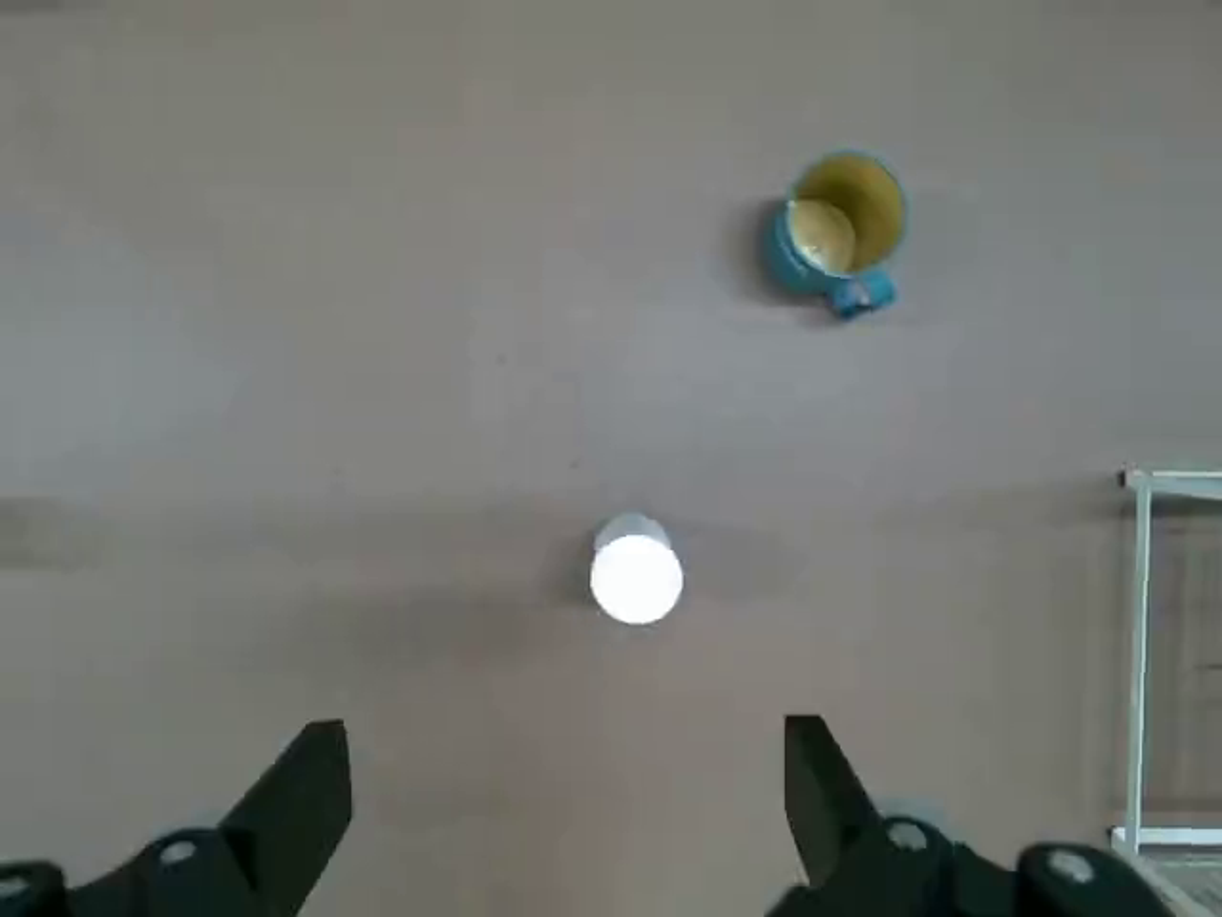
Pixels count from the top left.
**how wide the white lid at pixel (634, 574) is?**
59 millimeters

